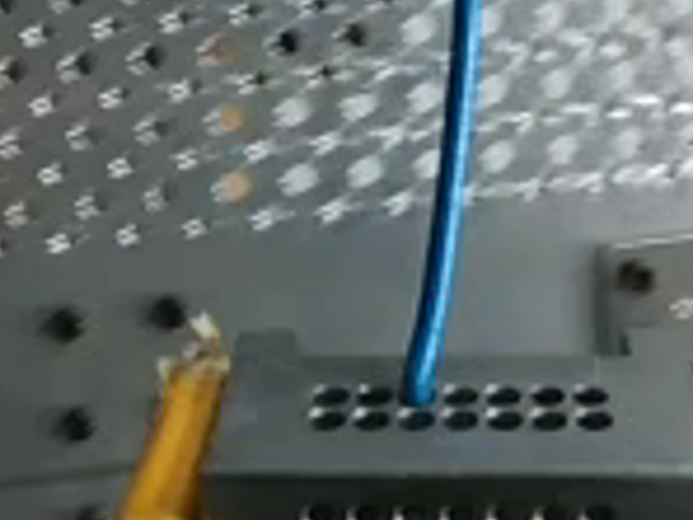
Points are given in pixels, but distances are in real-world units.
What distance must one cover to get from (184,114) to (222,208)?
0.029 metres

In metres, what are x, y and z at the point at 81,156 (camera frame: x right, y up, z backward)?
(-0.077, 0.030, -0.416)

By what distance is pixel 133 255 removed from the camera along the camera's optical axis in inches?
16.52

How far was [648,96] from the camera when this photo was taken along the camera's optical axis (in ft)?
1.352

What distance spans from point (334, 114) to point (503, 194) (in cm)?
5.5

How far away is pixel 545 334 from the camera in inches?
16.61

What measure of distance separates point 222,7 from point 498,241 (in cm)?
10.6

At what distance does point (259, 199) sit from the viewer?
16.41 inches

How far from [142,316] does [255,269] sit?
36mm

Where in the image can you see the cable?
(456, 39)

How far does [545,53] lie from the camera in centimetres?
41.1

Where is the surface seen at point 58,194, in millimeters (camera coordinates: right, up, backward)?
(-84, 19, -417)

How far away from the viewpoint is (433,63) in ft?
1.352

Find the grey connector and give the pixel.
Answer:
[456, 447]

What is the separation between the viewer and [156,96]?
1.356ft

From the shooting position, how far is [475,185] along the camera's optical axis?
0.416m
